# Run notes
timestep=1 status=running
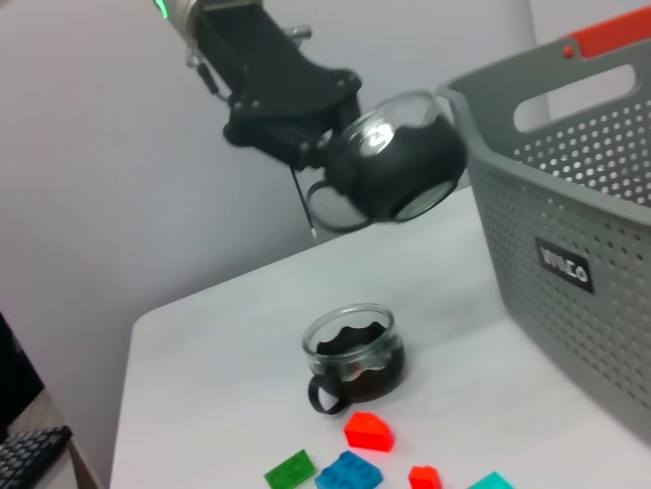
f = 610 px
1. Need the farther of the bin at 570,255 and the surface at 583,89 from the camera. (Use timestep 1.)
surface at 583,89
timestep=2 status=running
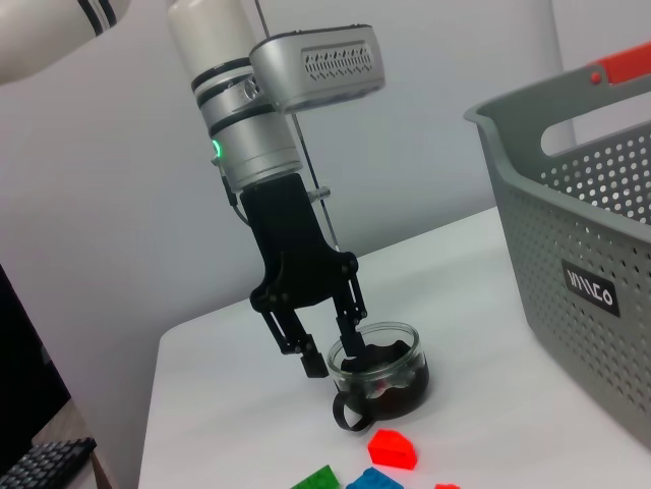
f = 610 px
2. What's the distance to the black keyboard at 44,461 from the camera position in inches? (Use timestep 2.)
38.1
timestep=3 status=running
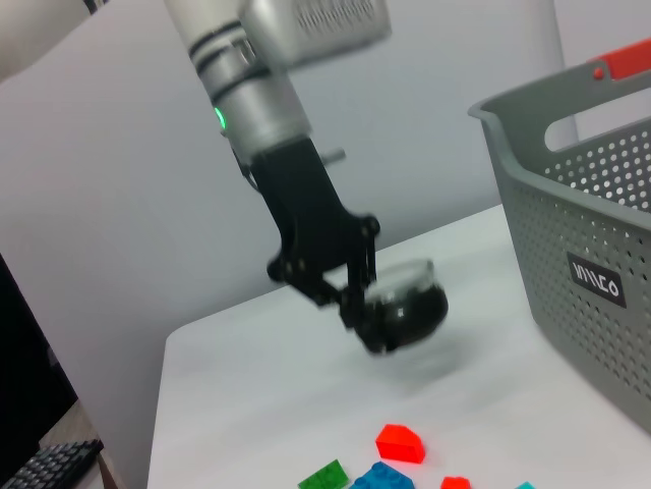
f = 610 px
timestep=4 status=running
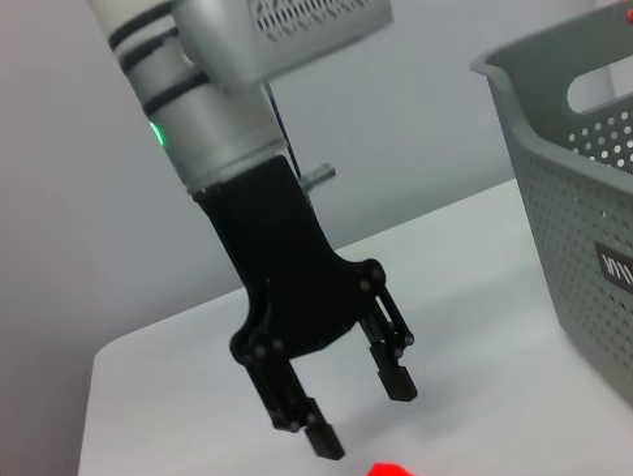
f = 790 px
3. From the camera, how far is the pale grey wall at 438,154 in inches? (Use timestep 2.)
33.4
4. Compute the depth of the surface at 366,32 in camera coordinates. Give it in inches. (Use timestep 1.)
30.6
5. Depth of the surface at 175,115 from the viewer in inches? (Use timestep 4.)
14.8
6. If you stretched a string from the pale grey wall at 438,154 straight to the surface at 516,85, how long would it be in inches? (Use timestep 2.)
5.3
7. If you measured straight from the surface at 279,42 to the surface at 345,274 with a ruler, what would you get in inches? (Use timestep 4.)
5.2
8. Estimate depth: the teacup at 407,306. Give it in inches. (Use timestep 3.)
17.1
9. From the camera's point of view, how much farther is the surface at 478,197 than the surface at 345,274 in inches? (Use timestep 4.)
16.4
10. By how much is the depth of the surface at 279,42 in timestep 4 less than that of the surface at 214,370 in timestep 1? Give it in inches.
10.0
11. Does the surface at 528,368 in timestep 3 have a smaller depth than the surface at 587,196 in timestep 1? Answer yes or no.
no
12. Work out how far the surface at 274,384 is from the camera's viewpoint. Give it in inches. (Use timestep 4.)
16.0
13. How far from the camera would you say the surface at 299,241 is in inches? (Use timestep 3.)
16.0
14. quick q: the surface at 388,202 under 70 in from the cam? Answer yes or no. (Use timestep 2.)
yes
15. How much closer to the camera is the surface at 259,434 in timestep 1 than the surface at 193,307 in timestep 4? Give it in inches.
14.8
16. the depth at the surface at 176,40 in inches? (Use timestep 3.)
29.1
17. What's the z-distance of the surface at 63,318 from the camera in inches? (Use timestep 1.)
31.7
